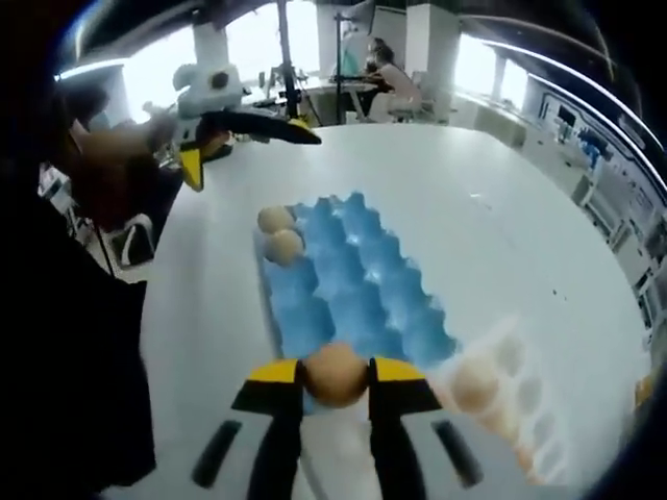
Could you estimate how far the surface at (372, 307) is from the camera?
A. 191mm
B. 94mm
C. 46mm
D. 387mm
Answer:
A. 191mm
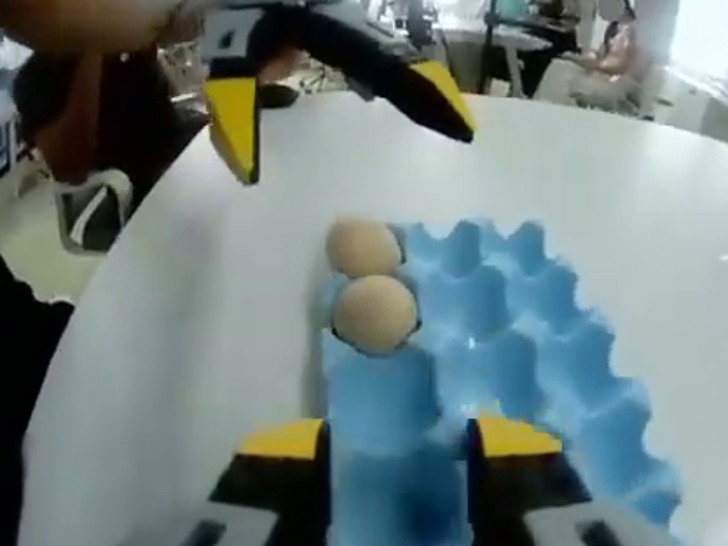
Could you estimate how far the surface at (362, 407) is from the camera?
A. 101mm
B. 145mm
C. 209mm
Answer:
B. 145mm
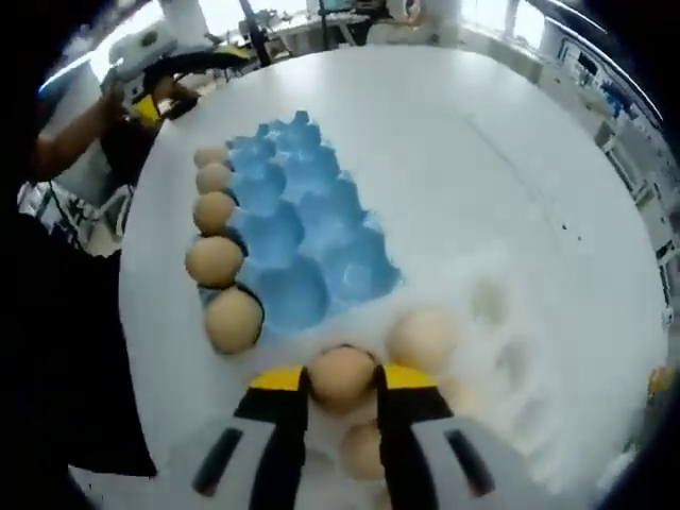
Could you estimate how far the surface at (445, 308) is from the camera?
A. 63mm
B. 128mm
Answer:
B. 128mm
